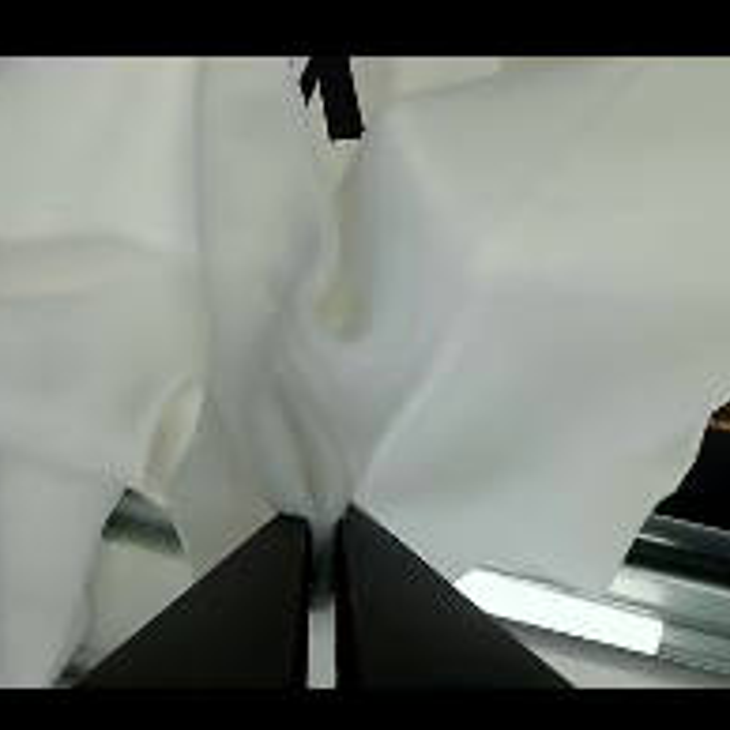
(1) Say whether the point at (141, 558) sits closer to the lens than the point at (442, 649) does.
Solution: no
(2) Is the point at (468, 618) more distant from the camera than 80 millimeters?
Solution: yes
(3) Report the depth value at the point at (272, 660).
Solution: It's about 123 millimeters away.
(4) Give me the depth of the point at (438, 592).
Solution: It's roughly 156 millimeters from the lens.
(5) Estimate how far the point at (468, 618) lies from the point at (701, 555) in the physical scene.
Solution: About 253 millimeters, straight-line.
